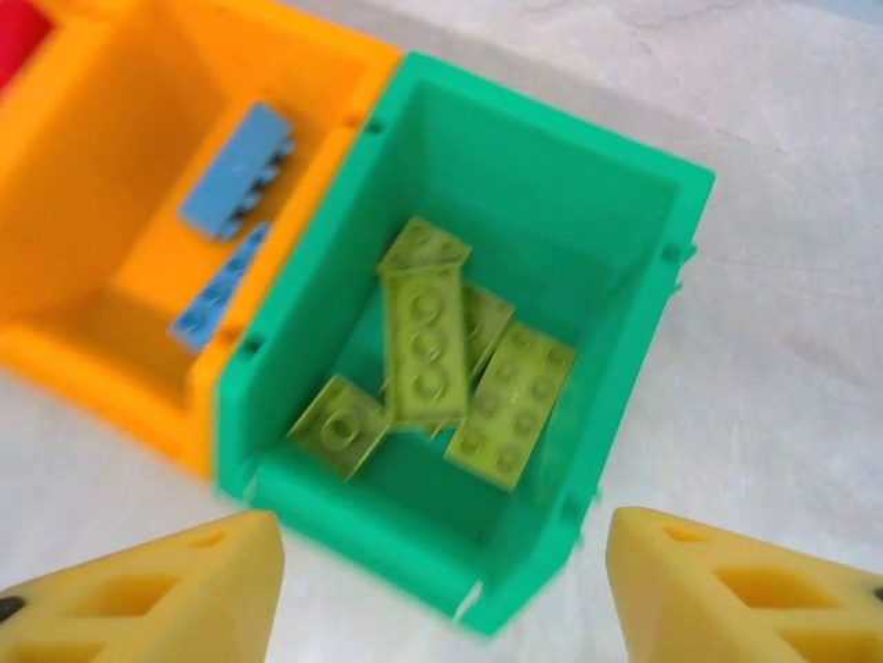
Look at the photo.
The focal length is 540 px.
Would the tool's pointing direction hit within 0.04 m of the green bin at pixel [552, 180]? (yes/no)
no
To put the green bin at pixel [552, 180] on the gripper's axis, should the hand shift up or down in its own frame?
up
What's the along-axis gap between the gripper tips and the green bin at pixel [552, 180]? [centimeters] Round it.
15 cm
